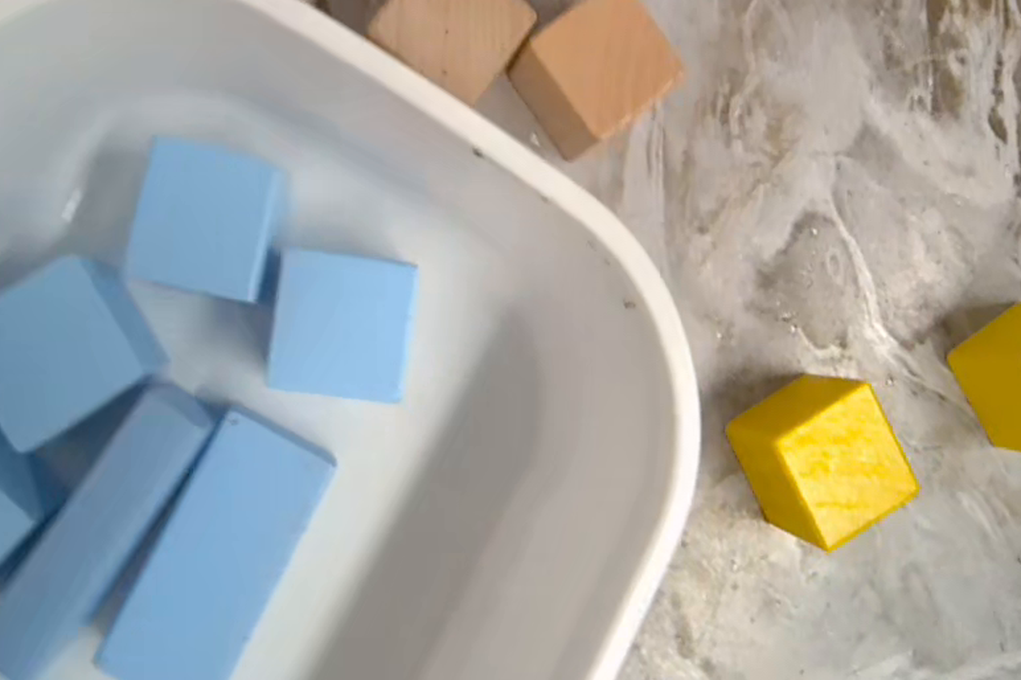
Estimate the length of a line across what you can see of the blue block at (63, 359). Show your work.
Actual span ≈ 3.0 cm
Edge pixels: (16, 283), (95, 411)
Span in pixels = sqrt((95 - 16)^2 + (411 - 283)^2) = 150 px
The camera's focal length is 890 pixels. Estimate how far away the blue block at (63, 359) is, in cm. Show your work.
Depth = focal length * actual span / span in pixels = 890 * 3.0 / 150 = 17.8 cm
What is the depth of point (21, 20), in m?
0.161
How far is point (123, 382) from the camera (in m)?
0.189
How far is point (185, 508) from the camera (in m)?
0.202
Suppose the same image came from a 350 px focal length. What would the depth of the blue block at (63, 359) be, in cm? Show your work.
Depth = focal length * actual span / span in pixels = 350 * 3.0 / 150 = 7.0 cm
